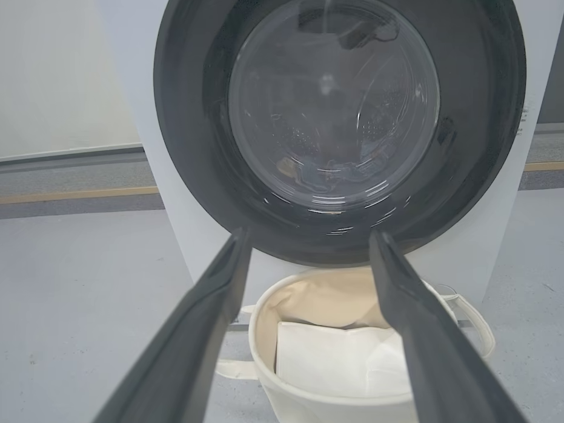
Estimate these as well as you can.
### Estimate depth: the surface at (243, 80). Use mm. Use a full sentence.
The distance between the lens and the surface at (243, 80) is 439 millimeters.

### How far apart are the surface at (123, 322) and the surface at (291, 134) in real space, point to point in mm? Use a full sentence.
The segment joining the surface at (123, 322) and the surface at (291, 134) has a length of 707 millimeters.

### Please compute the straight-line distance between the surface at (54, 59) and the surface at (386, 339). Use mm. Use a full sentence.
The direct distance between the surface at (54, 59) and the surface at (386, 339) works out to 1719 millimeters.

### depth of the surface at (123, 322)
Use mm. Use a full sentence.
The depth of the surface at (123, 322) is 846 millimeters.

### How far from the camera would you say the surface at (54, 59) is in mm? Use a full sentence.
Measured from the camera, the surface at (54, 59) is 1382 millimeters away.

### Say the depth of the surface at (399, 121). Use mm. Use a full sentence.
The distance from the camera to the surface at (399, 121) is 429 millimeters.

